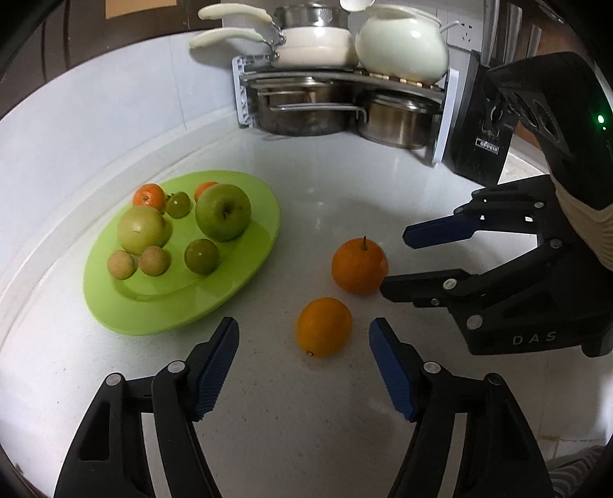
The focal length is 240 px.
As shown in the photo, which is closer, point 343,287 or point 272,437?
point 272,437

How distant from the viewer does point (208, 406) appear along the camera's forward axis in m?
0.067

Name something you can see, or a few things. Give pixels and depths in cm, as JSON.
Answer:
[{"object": "smooth orange", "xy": [324, 326], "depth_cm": 13.0}, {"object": "white counter", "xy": [345, 199], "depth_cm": 25.6}, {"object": "green plate", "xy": [230, 276], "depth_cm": 16.9}]

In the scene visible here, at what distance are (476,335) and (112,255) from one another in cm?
26.5

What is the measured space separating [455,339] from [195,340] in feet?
0.628

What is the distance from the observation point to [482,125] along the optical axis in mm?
241

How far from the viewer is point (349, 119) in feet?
1.353

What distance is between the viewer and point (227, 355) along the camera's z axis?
0.311 ft

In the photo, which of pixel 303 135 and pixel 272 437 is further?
pixel 303 135

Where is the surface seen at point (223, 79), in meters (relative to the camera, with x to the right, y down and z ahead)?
(-0.166, -0.373, 0.361)

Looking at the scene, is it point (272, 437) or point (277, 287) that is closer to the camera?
point (272, 437)

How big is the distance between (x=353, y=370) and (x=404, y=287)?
0.061 m

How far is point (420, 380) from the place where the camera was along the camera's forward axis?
6.6cm

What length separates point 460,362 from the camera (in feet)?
0.427

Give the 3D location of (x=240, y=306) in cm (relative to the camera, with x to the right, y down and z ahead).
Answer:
(-4.7, 3.5, 16.9)

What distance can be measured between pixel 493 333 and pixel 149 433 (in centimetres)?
19.9

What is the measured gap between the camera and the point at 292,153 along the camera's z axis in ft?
1.130

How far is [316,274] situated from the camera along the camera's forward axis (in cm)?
18.8
